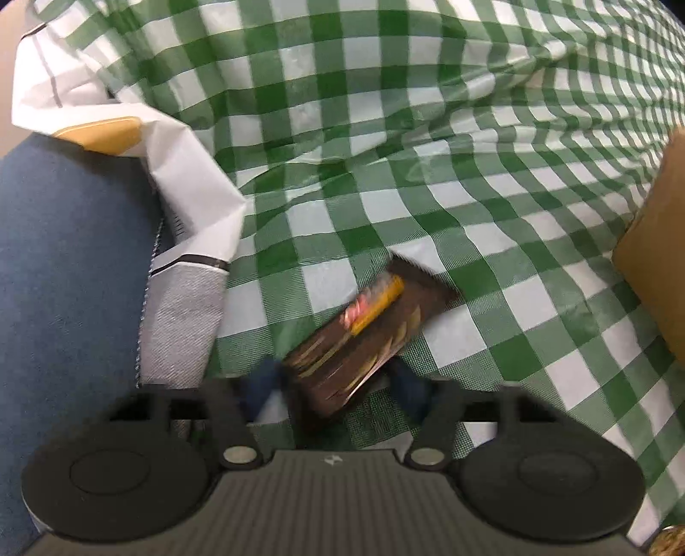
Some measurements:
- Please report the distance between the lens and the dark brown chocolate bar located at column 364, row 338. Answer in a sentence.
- The camera sees the dark brown chocolate bar located at column 364, row 338 at a depth of 15.1 centimetres.
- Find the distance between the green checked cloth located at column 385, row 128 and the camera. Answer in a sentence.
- The camera is separated from the green checked cloth located at column 385, row 128 by 27.3 centimetres.
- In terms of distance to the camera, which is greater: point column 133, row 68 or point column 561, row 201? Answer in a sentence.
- In terms of distance to the camera, between point column 133, row 68 and point column 561, row 201 the larger belongs to point column 561, row 201.
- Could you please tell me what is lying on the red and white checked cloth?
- The cloth is green and white; a brown wrapped bar lies on it.
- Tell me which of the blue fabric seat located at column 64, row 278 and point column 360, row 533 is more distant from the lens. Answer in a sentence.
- When the blue fabric seat located at column 64, row 278 and point column 360, row 533 are compared by camera distance, the farther is the blue fabric seat located at column 64, row 278.
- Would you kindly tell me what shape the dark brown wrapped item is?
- It is a flat, elongated rectangle.
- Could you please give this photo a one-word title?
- Gingham
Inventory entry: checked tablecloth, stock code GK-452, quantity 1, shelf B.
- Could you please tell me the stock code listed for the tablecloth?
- GK-452
